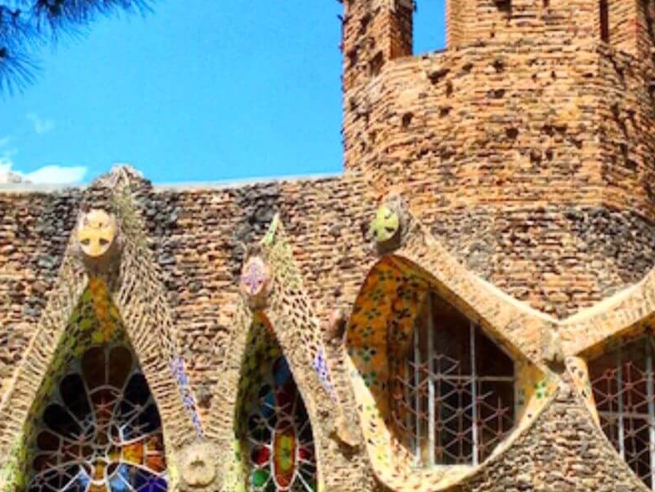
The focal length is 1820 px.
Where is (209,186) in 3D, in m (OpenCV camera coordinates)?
(-0.75, -0.38, 11.54)

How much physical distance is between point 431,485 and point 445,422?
559 mm

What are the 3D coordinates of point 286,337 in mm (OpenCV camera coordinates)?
(-243, 541, 10799)

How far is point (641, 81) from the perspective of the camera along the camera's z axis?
35.8ft

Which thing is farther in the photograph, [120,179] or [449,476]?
[120,179]

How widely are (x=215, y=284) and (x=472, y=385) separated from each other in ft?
6.42

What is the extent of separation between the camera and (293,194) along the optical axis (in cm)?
1124

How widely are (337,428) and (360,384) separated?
288mm

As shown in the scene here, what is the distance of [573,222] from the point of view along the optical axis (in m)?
10.3

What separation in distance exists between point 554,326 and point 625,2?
7.82 ft

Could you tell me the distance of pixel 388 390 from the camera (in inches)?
404

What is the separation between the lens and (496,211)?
10.3 meters

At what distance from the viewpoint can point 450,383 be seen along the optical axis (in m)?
10.2

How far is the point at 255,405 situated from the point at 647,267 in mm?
2519

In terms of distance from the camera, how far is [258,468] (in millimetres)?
10948

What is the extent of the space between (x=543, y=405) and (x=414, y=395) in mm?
844

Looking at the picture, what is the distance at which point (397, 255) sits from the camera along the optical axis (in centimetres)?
1010

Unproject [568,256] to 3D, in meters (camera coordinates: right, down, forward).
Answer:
(1.35, 0.06, 10.17)

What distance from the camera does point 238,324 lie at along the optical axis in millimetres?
11068
